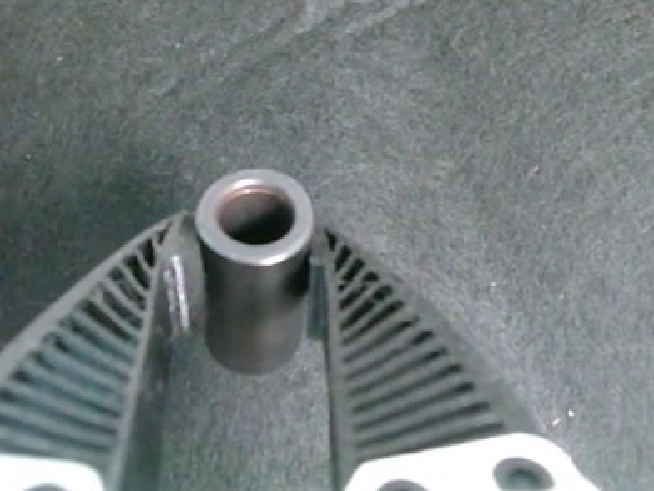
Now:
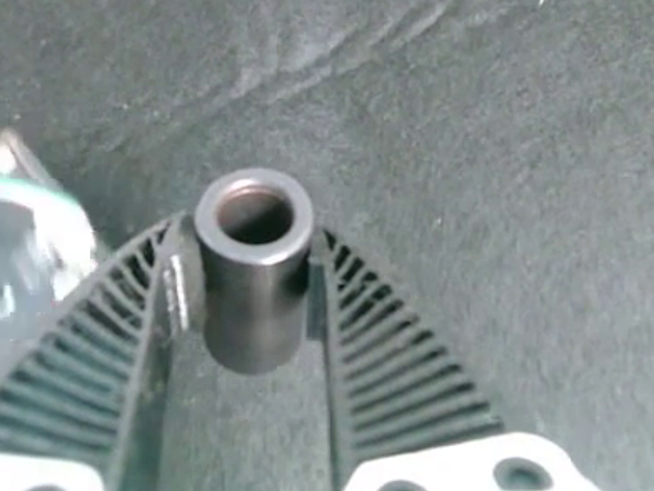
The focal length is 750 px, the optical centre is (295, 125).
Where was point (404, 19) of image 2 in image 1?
out of view
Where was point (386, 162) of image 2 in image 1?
[473, 103]
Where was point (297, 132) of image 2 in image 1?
[371, 72]
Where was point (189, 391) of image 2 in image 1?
hidden
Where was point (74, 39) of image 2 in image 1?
out of view
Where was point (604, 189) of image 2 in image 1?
out of view
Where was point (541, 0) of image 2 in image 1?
out of view
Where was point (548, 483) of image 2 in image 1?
on the gripper
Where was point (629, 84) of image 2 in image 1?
out of view
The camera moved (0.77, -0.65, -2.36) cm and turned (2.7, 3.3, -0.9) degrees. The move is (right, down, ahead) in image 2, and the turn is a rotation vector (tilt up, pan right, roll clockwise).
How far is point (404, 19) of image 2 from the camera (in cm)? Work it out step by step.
Match in image 1: out of view, so can't triangulate
Depth ≈ 22.7 cm
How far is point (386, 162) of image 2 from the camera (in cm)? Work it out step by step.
Match in image 1: (473, 103)
Lens distortion: small
Corrected for the turn = (473, 103) rotated by (-2.7, -3.3, 0.9) degrees = (428, 141)
Disparity in x = 428 - 386 = 42 px
Pixels from centre = 428 - 295 = 133 px
Depth = (focal length * move right - pixels from centre * move ahead) / disparity = (750 * 0.77 - 133 * (-2.36)) / 42 = (577.5 - (-313.88)) / 42 = 891.38 / 42 = 21.2 cm
